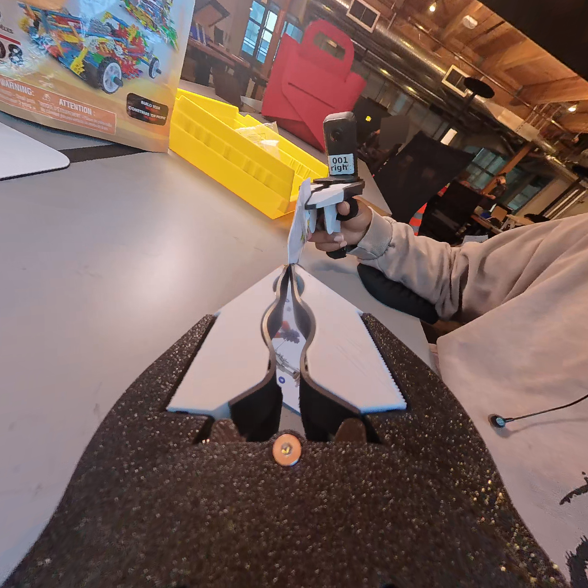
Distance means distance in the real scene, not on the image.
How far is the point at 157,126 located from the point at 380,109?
5.918 m

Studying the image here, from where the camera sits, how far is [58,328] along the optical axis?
0.584 ft

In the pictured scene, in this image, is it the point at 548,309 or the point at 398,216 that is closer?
the point at 548,309

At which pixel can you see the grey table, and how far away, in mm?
[127, 254], 256 mm

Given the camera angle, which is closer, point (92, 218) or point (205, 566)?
point (205, 566)

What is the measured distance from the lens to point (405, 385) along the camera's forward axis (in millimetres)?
70

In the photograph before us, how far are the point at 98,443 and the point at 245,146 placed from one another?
0.471 m

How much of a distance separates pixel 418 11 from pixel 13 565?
26.212ft

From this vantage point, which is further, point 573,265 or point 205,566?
point 573,265

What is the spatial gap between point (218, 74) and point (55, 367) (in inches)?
41.45

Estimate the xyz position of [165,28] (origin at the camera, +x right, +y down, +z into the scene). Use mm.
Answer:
(-191, -393, 366)

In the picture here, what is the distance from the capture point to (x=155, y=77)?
1.284ft

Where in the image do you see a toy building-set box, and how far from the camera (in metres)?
[89, 63], 0.341 metres

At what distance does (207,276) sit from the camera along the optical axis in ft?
0.936

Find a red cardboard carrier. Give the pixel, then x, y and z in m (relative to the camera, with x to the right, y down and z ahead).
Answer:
(312,85), at (0.065, -0.748, 0.889)

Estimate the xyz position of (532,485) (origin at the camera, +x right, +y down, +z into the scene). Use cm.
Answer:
(20.2, 16.3, 20.9)

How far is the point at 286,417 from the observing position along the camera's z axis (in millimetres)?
205

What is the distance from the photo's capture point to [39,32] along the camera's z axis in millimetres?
309

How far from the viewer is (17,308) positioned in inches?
6.91

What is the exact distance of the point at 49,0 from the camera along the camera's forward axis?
0.254 m
